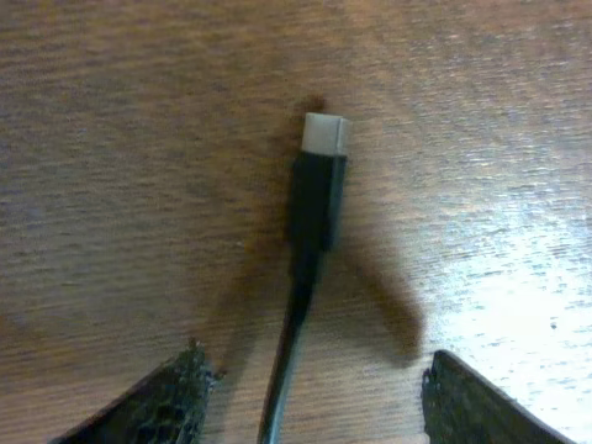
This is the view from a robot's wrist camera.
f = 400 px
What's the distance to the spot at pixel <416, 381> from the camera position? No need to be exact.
Around 4 inches
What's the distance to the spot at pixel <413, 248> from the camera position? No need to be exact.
Around 4 inches
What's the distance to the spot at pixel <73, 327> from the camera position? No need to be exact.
Around 4 inches
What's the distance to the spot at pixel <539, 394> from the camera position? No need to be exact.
Around 4 inches
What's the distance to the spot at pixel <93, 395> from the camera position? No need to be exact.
Around 4 inches
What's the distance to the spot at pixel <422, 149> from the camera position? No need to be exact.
Around 3 inches
